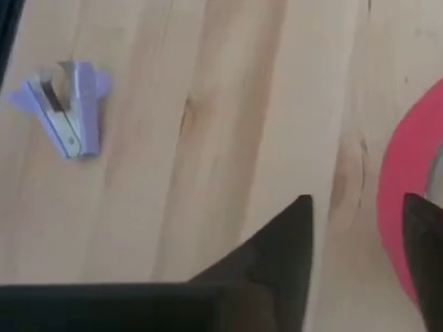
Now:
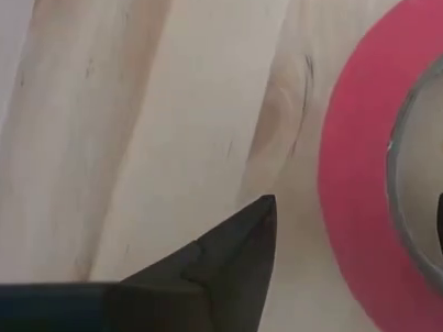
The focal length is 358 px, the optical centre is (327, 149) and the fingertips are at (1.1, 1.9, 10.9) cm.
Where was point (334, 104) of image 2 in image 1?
[384, 169]
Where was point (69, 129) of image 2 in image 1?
[205, 209]
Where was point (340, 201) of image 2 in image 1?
[396, 234]
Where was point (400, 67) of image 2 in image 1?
[424, 142]
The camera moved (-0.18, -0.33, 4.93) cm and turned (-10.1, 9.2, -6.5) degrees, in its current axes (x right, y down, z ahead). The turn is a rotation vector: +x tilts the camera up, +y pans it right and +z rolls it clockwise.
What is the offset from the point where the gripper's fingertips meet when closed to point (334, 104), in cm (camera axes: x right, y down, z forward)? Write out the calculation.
Match in image 1: (384, 169)
Lens distortion: small
With the camera's turn undone = (384, 169) rotated by (10.1, -9.2, 6.5) degrees = (327, 109)
Disparity in x = 327 - 334 = -7 px, too small to triangulate
Depth ≈ 9.5 cm
Right of the camera = (x - centre x) · depth / focal length = (334 - 327) · 9.5 / 358 = 0.2 cm
Down from the camera = (y - centre y) · depth / focal length = (104 - 149) · 9.5 / 358 = -1.2 cm
From the fingertips = (right, down, depth) - fingertips = (0.2, -1.2, 9.5) - (1.1, 1.9, 10.9) = (-0.9, -3.1, -1.4) cm
Between the fingers? no
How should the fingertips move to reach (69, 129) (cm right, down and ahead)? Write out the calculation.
Match in image 1: (205, 209)
Lens distortion: small
With the camera's turn undone = (205, 209) rotated by (10.1, -9.2, 6.5) degrees = (135, 129)
Disparity in x = 135 - 69 = 66 px
Pixels from centre = 135 - 327 = -192 px
Depth = (focal length · move right - pixels from centre · move ahead) / disparity = (358 · (-0.18) - (-192) · 4.93) / 66 = (-64.44 - (-946.56)) / 66 = 882.12 / 66 = 13.4 cm
Right of the camera ≈ -9.8 cm
Down from the camera ≈ -0.8 cm
From the fingertips = (right, down, depth) - fingertips = (-9.8, -0.8, 13.4) - (1.1, 1.9, 10.9) = (-10.9, -2.7, 2.5) cm
Between the fingers? no
